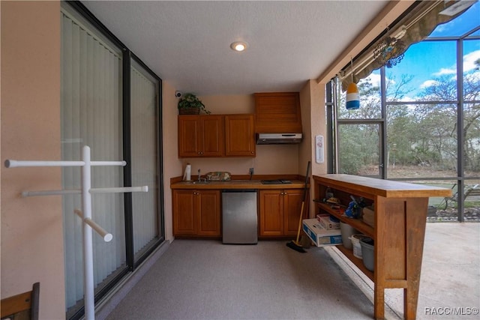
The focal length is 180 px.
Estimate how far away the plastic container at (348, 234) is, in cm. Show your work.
Edge pixels: (348, 224), (348, 249)
Actual size ~ 27.1 cm
Size in the image = 249 - 224 = 25 px
Distance = focal length * actual size / size in the image = 180 * 27.1 / 25 = 195.1 cm
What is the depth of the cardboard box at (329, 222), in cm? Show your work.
Edge pixels: (316, 215), (339, 229)
Actual size ~ 32.1 cm
Size in the image = sqrt((339 - 316)**2 + (229 - 215)**2) = 27 px
Distance = focal length * actual size / size in the image = 180 * 32.1 / 27 = 214.0 cm
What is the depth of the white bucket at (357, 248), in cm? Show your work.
Edge pixels: (357, 234), (357, 257)
Actual size ~ 22.7 cm
Size in the image = 257 - 234 = 23 px
Distance = focal length * actual size / size in the image = 180 * 22.7 / 23 = 177.7 cm
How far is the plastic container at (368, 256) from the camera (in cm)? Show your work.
Edge pixels: (367, 237), (370, 271)
Actual size ~ 29.6 cm
Size in the image = sqrt((370 - 367)**2 + (271 - 237)**2) = 34 px
Distance = focal length * actual size / size in the image = 180 * 29.6 / 34 = 156.7 cm
